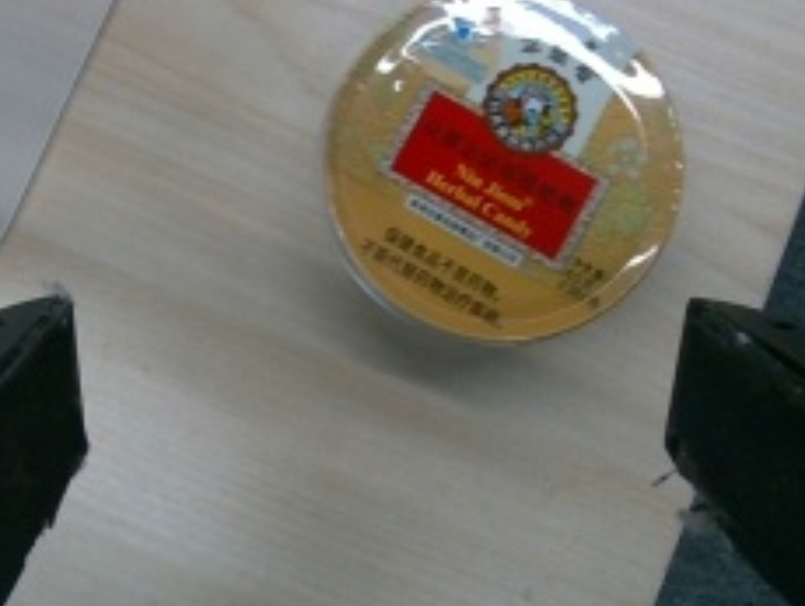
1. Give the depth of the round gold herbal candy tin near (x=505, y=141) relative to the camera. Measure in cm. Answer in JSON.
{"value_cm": 14.7}
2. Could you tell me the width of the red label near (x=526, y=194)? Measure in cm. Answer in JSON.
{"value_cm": 1.4}
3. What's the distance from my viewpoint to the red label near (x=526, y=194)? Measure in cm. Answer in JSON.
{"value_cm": 14.7}
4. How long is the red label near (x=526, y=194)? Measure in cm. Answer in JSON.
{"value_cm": 3.6}
